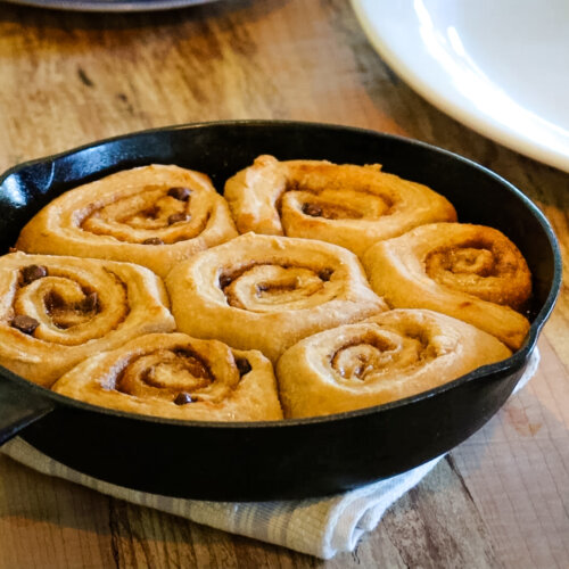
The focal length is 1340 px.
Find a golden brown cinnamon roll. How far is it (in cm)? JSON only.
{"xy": [379, 362], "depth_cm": 56.9}
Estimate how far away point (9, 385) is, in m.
0.520
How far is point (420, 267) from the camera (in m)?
0.632
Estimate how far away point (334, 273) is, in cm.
62.4
